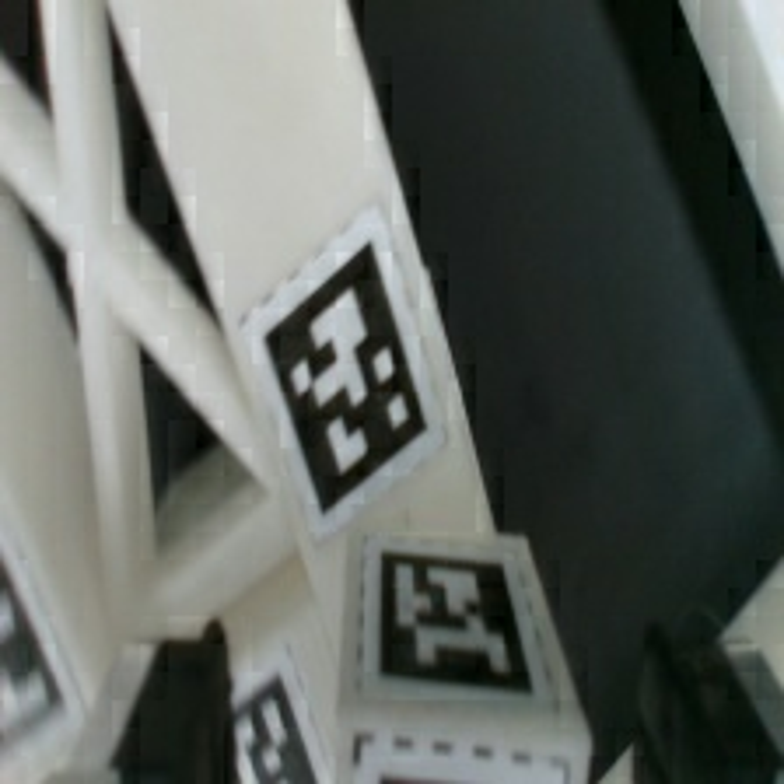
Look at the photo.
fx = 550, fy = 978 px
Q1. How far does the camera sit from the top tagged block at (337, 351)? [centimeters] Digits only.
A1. 9.1

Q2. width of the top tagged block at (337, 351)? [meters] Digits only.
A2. 0.025

